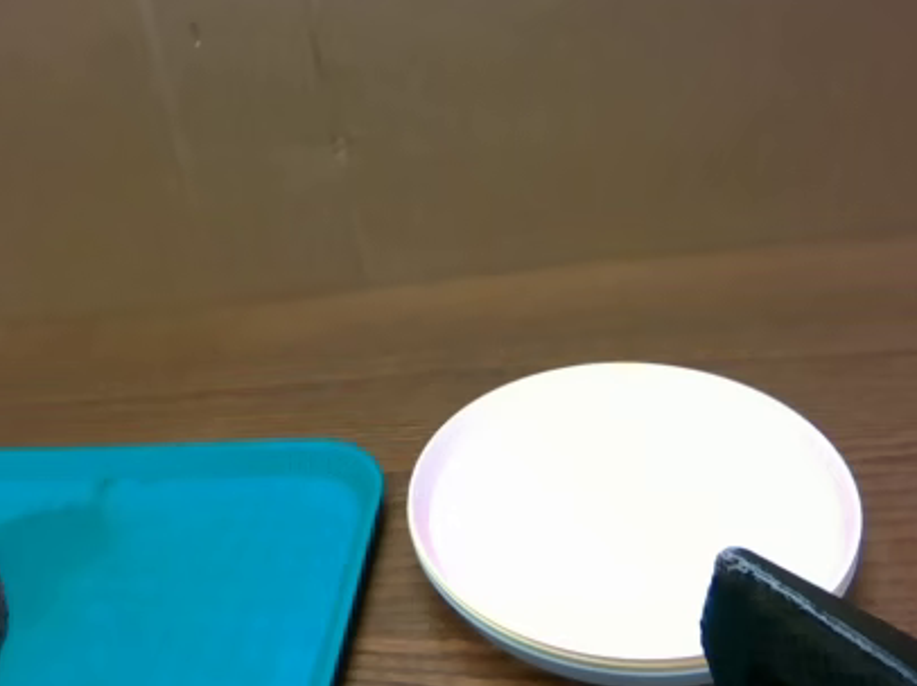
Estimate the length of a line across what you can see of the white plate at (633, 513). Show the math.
True span ≈ 17.8 cm
Opposite edges: (406, 514), (862, 538)
Span in the image = sqrt((862 - 406)^2 + (538 - 514)^2) = 457 px
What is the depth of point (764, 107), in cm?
53.1
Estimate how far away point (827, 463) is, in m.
0.304
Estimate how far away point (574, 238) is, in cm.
60.5
